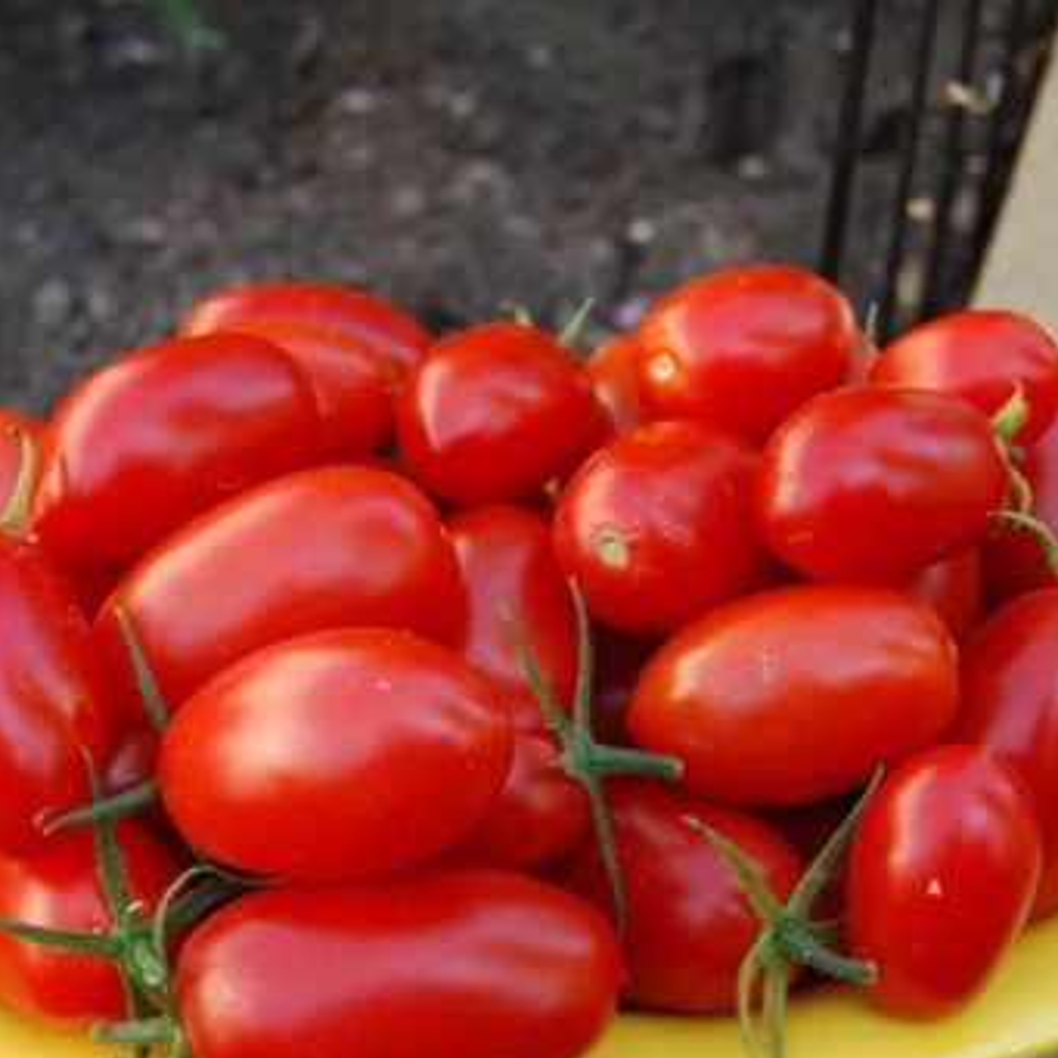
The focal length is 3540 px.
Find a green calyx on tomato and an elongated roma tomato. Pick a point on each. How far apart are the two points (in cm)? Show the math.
Green calyx on tomato: pixel (786, 944), depth ≈ 53.7 cm
Elongated roma tomato: pixel (395, 994), depth ≈ 52.5 cm
Difference across the image ≈ 5.9 cm
Depth difference = 53.7 - 52.5 = 1.2 cm
Distance = sqrt(difference across the image^2 + depth difference^2) = sqrt(5.9^2 + 1.2^2) = 6.0 cm
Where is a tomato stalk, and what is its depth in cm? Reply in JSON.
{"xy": [587, 746], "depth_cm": 54.0}
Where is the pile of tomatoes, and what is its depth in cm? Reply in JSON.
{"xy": [522, 674], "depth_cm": 57.0}
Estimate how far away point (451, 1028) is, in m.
0.527
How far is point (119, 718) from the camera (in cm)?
56.3
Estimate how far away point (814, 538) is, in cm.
55.8
